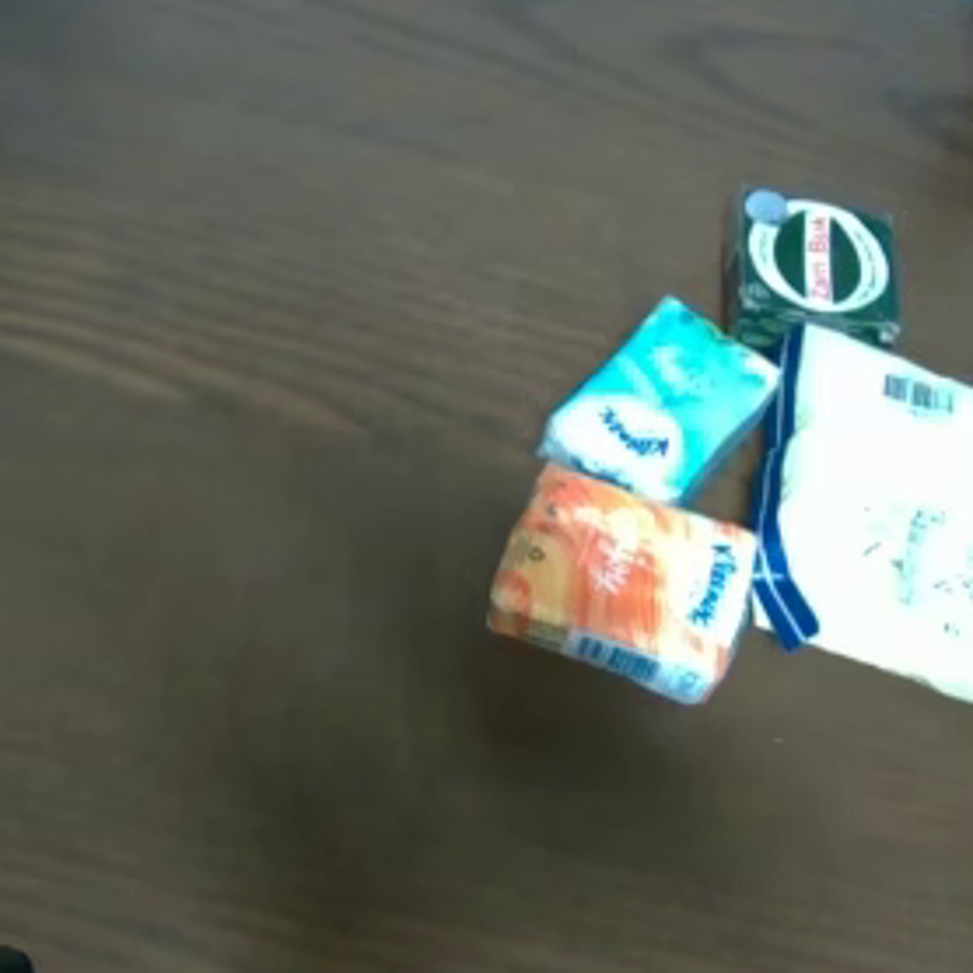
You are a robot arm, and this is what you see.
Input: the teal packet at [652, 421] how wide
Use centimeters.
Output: About 4.9 cm, judging by the image.
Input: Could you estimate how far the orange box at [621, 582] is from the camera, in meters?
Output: Approximately 0.345 m.
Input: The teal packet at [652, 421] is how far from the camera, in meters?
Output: 0.370 m from the camera.
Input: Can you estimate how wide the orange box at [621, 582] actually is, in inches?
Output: About 2.9 in.
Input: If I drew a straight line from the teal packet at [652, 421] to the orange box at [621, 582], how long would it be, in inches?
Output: Just about 2.4 in.
